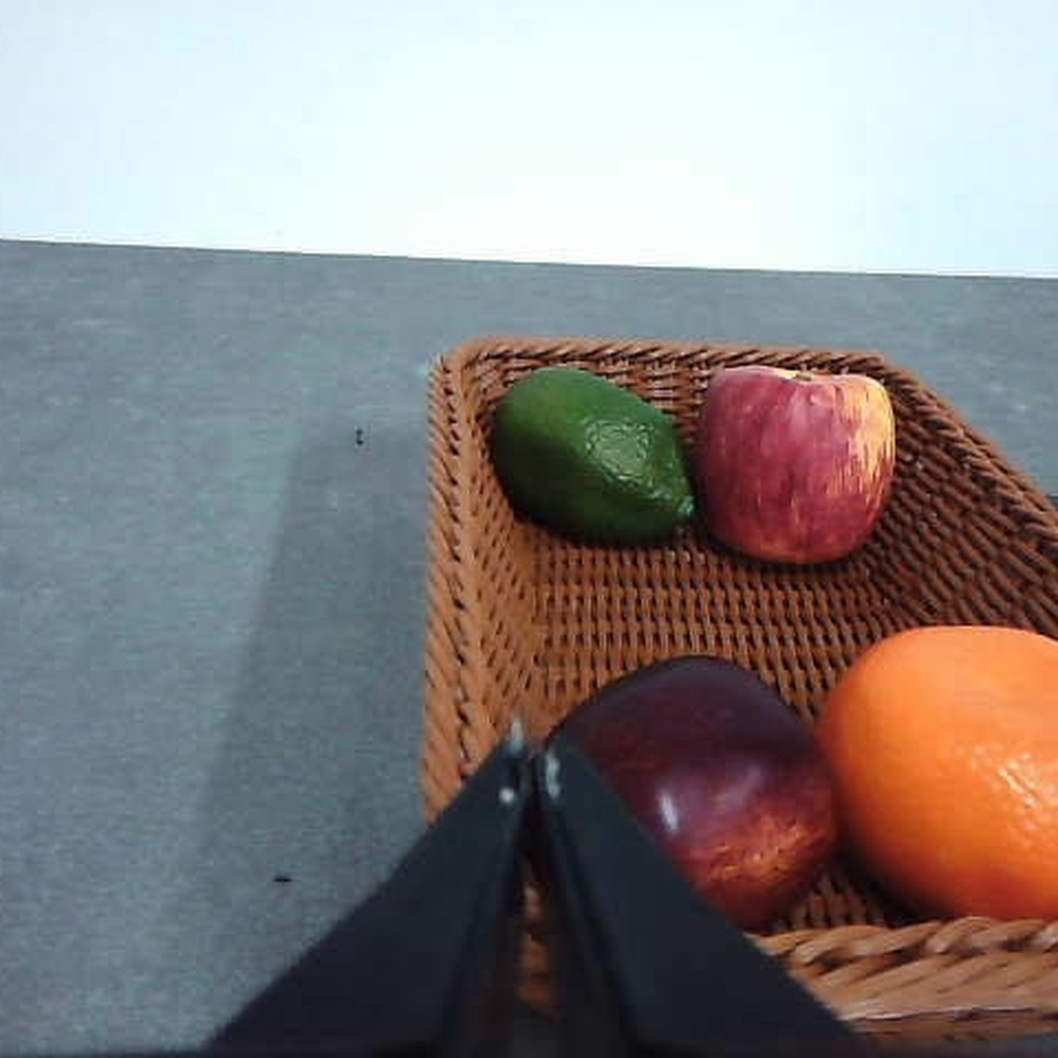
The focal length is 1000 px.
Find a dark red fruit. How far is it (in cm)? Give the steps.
Pixel: (713, 781)
Edge pixels: (637, 673), (814, 881)
Apparent size = sqrt((814 - 637)^2 + (881 - 673)^2) = 273 px
Physical size: about 5.6 cm
Depth = focal length * physical size / apparent size = 1000 * 5.6 / 273 = 20.5 cm
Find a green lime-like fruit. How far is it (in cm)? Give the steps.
Pixel: (591, 457)
Edge pixels: (497, 412), (690, 509)
Apparent size = sqrt((690 - 497)^2 + (509 - 412)^2) = 216 px
Physical size: about 7.9 cm
Depth = focal length * physical size / apparent size = 1000 * 7.9 / 216 = 36.6 cm
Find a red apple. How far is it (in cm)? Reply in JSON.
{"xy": [799, 461], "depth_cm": 33.7}
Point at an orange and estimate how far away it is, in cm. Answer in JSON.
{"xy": [999, 772], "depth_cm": 21.1}
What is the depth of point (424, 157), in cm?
67.1
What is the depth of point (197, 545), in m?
0.383
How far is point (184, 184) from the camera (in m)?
0.668
